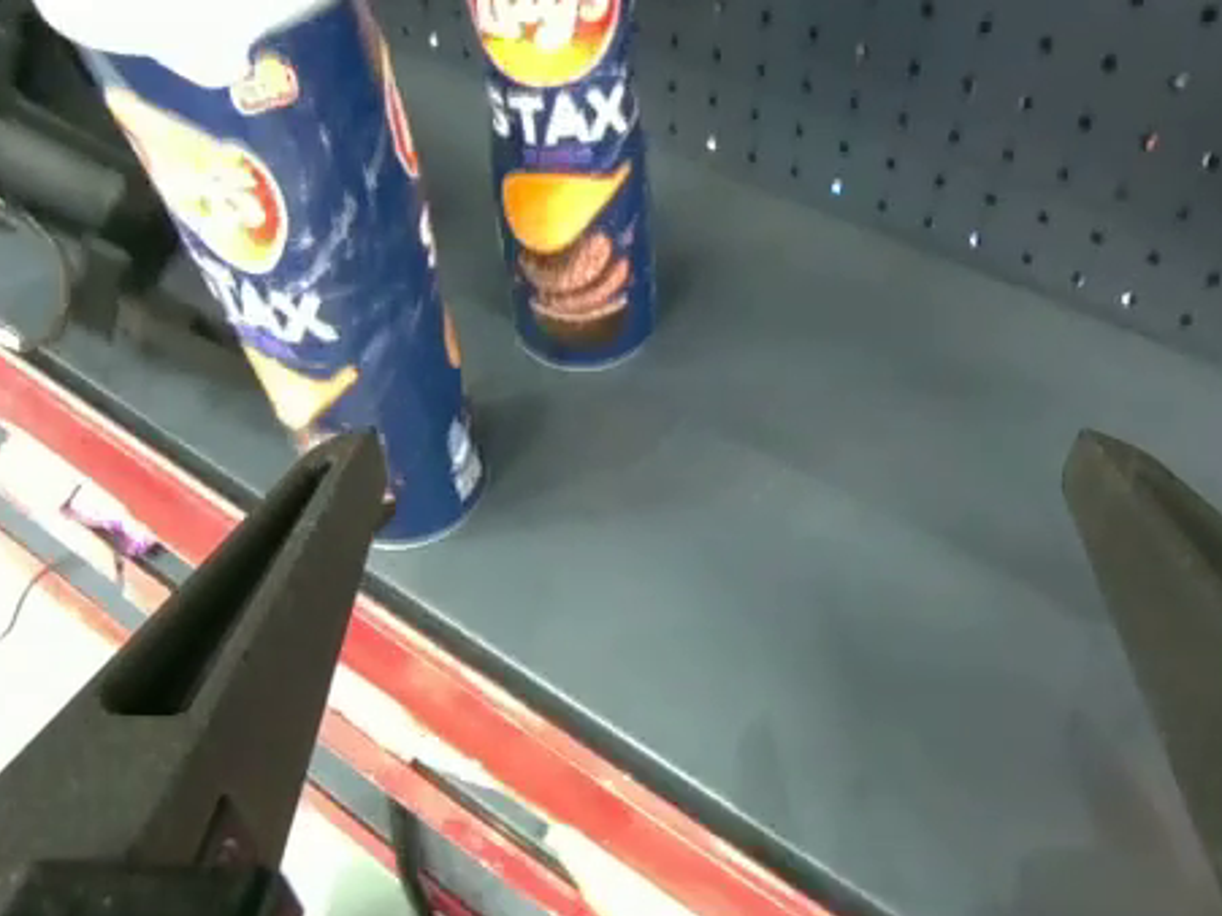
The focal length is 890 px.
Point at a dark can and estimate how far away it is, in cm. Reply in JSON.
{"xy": [556, 42], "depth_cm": 26.5}
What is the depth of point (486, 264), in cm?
43.5
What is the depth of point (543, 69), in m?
0.273
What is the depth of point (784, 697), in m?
0.302
